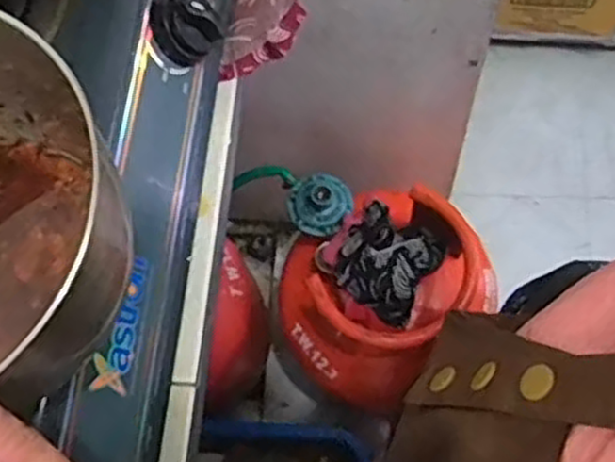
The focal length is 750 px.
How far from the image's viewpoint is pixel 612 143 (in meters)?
1.403

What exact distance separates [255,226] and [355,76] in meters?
0.641

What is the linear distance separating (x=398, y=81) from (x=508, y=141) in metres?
0.659

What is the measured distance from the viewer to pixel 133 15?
0.506 m

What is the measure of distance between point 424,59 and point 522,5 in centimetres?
64.1

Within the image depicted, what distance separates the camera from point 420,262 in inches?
35.14

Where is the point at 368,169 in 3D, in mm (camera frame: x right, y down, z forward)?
(90, -90, 1087)

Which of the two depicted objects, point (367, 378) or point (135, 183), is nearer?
point (135, 183)

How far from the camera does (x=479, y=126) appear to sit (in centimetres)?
149.0

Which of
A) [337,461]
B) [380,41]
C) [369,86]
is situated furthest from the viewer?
[337,461]

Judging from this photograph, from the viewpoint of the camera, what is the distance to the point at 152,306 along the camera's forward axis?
48.9 cm

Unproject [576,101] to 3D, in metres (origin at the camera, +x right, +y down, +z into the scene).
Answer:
(0.525, -0.253, 1.431)

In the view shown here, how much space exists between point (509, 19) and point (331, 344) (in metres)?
0.775

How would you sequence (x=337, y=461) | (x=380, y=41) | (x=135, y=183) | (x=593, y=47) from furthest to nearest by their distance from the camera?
(x=593, y=47) → (x=337, y=461) → (x=380, y=41) → (x=135, y=183)

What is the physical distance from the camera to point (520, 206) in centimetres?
141.7

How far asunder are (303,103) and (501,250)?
575 mm

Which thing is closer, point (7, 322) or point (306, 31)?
point (7, 322)

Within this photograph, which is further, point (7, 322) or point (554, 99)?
point (554, 99)

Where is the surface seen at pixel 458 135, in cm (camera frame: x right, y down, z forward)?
(20.0, -12.7, 98.0)

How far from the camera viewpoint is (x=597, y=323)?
0.302 metres

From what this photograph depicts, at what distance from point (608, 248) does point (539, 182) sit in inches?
7.35

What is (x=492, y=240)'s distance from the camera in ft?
4.483

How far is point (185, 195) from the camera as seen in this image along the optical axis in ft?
1.721
